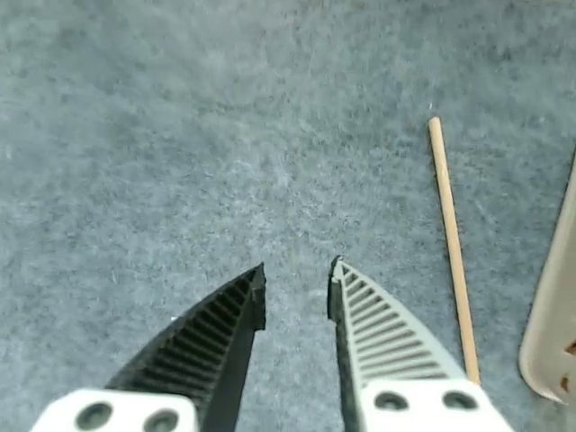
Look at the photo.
Estimate, in the real 3D scene, the distance from the point at (x=14, y=261) to the point at (x=21, y=132). [millimetres] Number only.

76

What distance is the point at (x=256, y=70) from the camera at (millimetres)? Number only.

230

In terms of distance from the camera, by what margin does the point at (x=228, y=269) exceed the point at (x=357, y=378) (millimetres)? Number only.

139

how far away is the point at (x=242, y=250) from the camera in this shot
[millimetres] Number only.

222

camera to the point at (x=63, y=293) distance pls
[millimetres] Number only.

231

The point at (x=14, y=261) is how far from the camera (millimetres)? Number only.

235

Along the viewing direction, how far away is the point at (x=21, y=132) (millimetres)? Number only.

242

